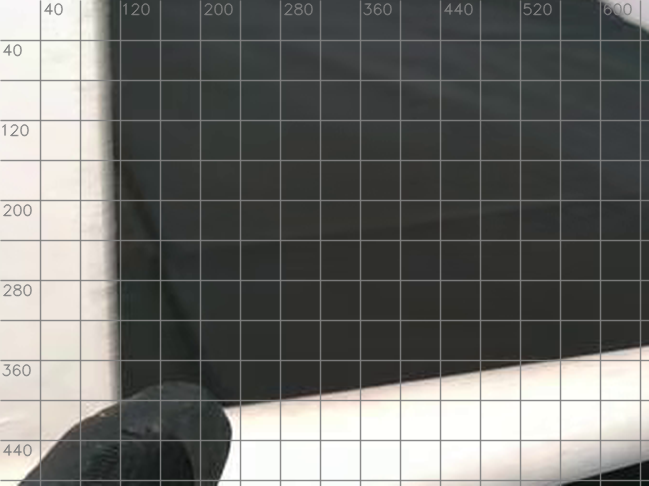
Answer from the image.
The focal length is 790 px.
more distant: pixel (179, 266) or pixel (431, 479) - Pixel (179, 266).
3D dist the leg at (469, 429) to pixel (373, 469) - 0.03 metres.
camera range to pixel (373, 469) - 0.21 metres.
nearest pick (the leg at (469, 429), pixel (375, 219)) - The leg at (469, 429).
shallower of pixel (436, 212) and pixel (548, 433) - Pixel (548, 433).
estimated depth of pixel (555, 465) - 0.23 metres.
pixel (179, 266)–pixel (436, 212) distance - 0.15 metres.
